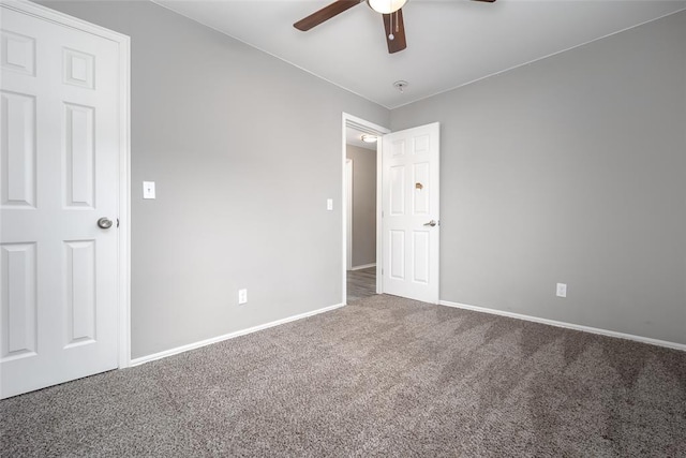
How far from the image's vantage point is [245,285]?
8.16 feet

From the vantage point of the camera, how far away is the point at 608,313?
242 centimetres

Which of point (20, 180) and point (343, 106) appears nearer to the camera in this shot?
point (20, 180)

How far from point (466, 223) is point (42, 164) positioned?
3.45 m

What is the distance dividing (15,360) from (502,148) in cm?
395

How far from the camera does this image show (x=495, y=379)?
5.76 feet

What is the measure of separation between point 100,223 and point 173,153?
2.09 feet

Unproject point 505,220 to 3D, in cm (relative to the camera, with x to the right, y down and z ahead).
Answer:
(164, -9, 297)

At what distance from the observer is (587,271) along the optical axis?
2.51m

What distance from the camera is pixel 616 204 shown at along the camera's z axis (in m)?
2.37

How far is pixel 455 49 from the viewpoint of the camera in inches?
101

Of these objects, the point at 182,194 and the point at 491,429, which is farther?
the point at 182,194

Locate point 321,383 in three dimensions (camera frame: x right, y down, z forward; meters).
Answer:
(-0.13, 0.90, 1.71)

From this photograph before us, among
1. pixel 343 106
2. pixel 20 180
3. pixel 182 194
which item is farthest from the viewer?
pixel 343 106

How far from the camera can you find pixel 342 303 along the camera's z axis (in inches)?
130

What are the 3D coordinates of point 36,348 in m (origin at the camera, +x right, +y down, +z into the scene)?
(-1.70, 0.66, 1.63)

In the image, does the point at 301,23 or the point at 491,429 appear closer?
the point at 491,429

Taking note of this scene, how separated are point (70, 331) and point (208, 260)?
860 millimetres

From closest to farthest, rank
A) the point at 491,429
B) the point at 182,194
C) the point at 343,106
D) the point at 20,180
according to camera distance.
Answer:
the point at 491,429, the point at 20,180, the point at 182,194, the point at 343,106

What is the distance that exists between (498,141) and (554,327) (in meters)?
1.84

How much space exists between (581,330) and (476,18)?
2665mm

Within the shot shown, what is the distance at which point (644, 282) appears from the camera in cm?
227

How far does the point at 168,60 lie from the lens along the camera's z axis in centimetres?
205
